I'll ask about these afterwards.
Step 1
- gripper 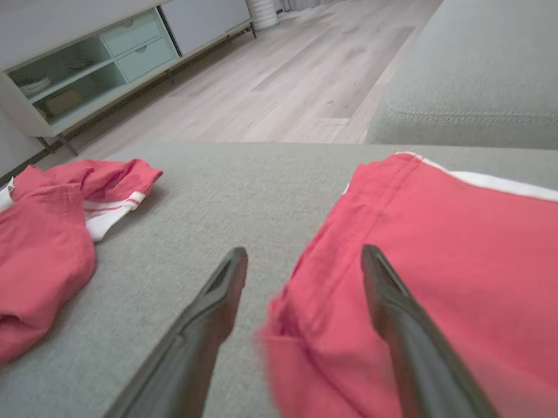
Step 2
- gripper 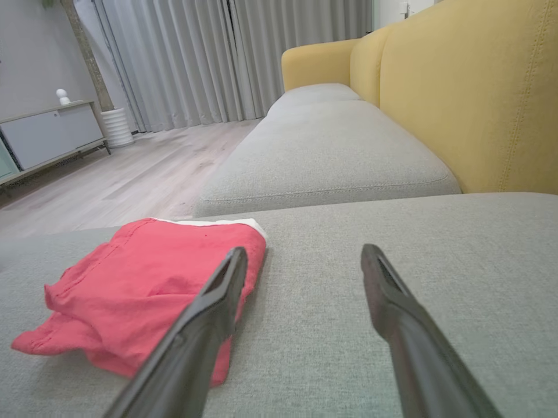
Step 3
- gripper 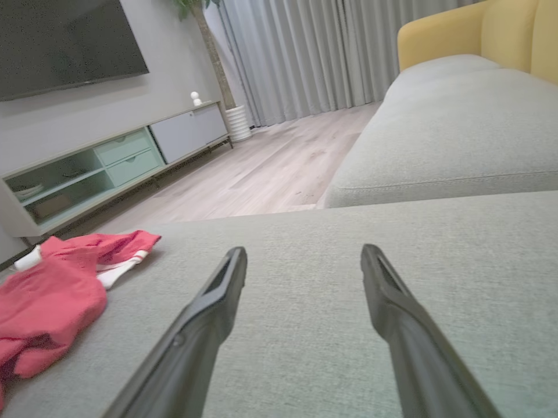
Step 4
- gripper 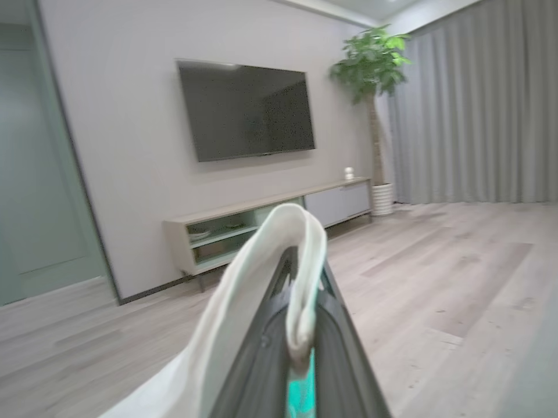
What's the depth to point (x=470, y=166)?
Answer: 9.9 ft.
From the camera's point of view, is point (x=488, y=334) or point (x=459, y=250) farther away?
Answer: Point (x=459, y=250).
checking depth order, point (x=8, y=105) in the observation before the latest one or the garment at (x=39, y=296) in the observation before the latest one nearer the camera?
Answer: The garment at (x=39, y=296) in the observation before the latest one.
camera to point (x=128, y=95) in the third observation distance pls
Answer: 8.3 ft.
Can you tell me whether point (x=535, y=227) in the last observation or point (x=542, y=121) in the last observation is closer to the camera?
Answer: Point (x=535, y=227) in the last observation.
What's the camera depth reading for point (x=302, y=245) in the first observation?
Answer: 0.7 ft.
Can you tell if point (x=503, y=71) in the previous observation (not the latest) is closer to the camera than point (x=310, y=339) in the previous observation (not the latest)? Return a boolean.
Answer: False
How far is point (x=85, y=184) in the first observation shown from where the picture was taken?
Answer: 1.0 ft.
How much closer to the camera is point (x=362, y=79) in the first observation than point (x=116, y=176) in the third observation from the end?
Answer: 2.5 ft.
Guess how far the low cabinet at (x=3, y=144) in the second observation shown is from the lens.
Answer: 6.3 ft.
